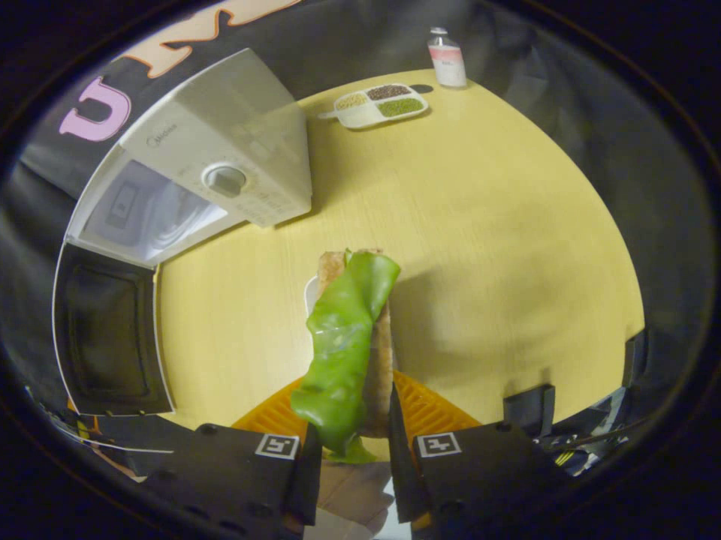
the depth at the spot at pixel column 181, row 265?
Roughly 387 millimeters
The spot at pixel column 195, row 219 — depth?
Roughly 334 millimeters
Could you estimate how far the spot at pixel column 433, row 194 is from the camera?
Roughly 283 millimeters
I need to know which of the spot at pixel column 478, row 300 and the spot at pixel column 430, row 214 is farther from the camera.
The spot at pixel column 430, row 214
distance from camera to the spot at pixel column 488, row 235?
Roughly 250 millimeters
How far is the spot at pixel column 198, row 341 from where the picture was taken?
Roughly 325 millimeters
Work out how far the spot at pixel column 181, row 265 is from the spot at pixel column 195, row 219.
Roughly 128 millimeters
